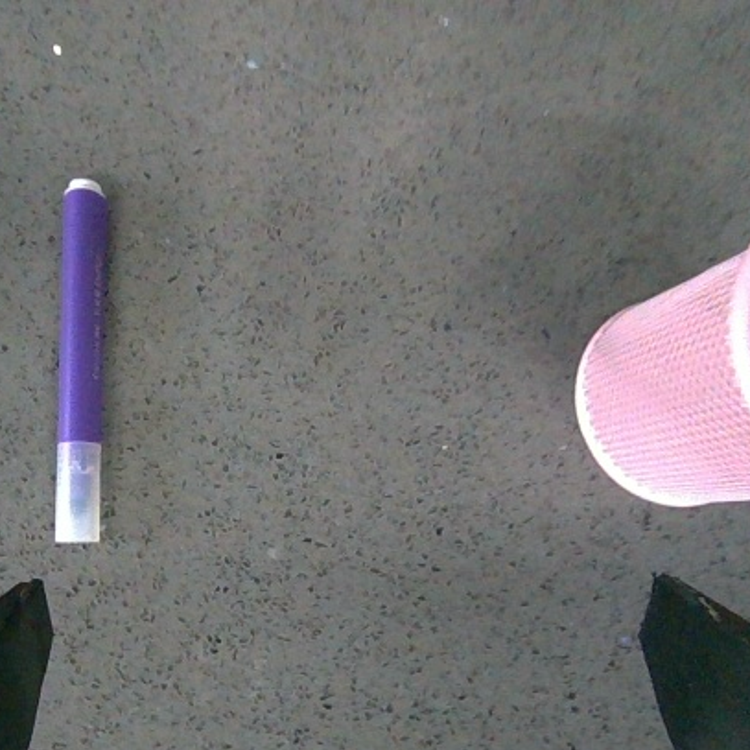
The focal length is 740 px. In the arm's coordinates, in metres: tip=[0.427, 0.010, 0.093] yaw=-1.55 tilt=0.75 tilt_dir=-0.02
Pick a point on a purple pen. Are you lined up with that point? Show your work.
Purple pen: at (87, 210)
Going straight down, the gripper lands at: (267, 617)
Error right in the image ~ -0.069 m
Error up in the image ~ 0.142 m
Image right, in the arm's axes = (cos(yaw), sin(yaw)) = (cos(-1.55), sin(-1.55)) = (0.021, -1.000)
Image up, in the arm's axes = (-sin(yaw), cos(yaw)) = (1.000, 0.021)
Move = error right * image right + error up * image up = -0.069 * (0.021, -1.000) + 0.142 * (1.000, 0.021) = (0.141, 0.072) m
Goal = tip + move = (0.427, 0.010) + (0.141, 0.072) = (0.568, 0.082) m
Length of the move = sqrt(0.141**2 + 0.072**2) = 0.158 m
Lined up (within 0.02 m)? 0.158 >= 0.02, so no
